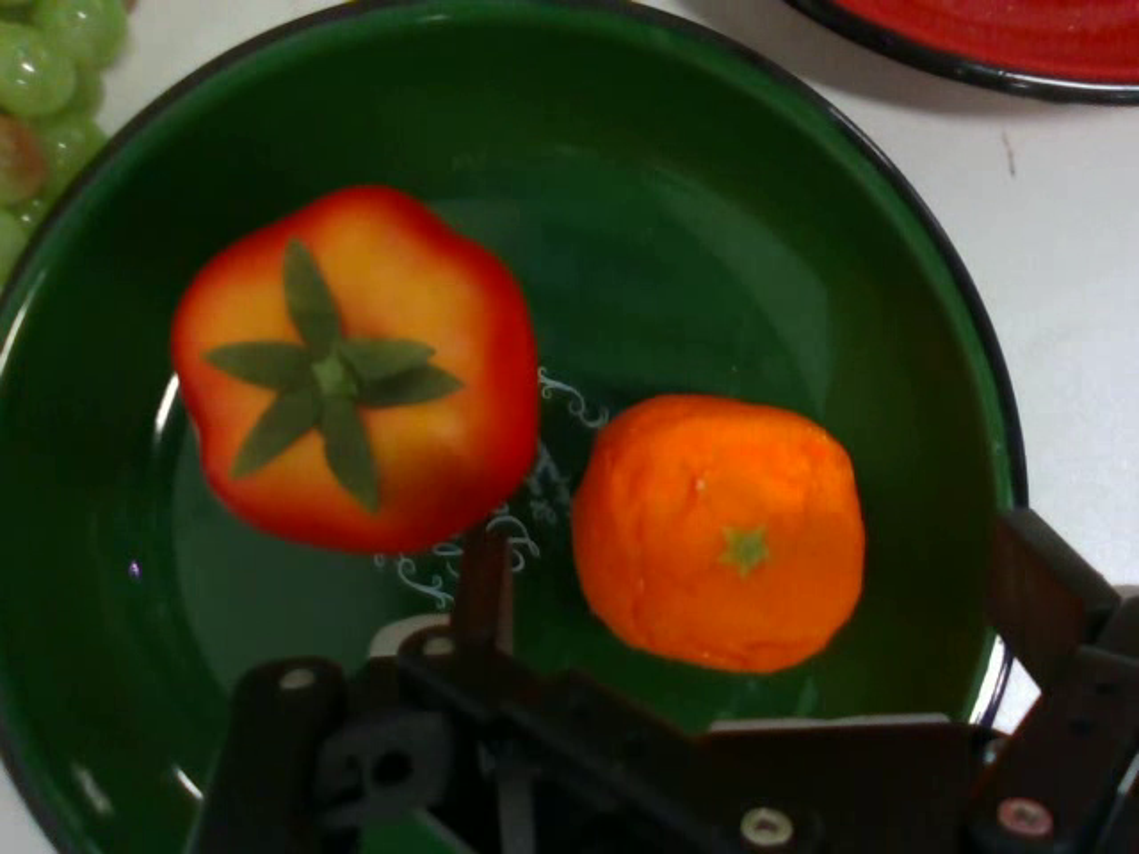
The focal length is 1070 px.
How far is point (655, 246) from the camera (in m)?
0.25
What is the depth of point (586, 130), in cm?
24.8
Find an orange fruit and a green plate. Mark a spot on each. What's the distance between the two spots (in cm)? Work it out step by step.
Orange fruit: at (721, 534), depth ≈ 20.3 cm
Green plate: at (702, 230), depth ≈ 24.9 cm
Offset across the image ≈ 6.6 cm
Depth offset = 24.9 - 20.3 = 4.6 cm
Distance = √(offset across the image² + depth offset²) = √(6.6² + 4.6²) = 8.0 cm
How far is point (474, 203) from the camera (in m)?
0.26
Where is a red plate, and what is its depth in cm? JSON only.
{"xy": [1045, 48], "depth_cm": 23.3}
